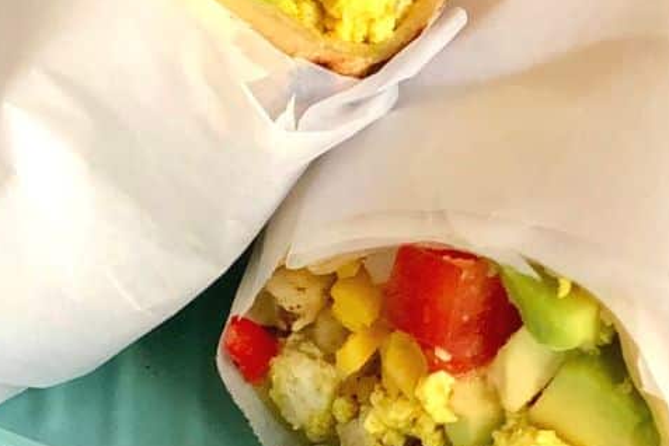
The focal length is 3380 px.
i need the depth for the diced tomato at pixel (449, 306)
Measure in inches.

17.5 in

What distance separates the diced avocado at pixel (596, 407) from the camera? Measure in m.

0.438 m

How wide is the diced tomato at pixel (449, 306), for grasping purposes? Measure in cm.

1.8 cm

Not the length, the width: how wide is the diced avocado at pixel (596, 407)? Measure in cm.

1.6 cm

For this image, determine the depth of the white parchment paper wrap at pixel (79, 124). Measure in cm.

46.0 cm

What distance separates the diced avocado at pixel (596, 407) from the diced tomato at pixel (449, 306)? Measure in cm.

2.3 cm

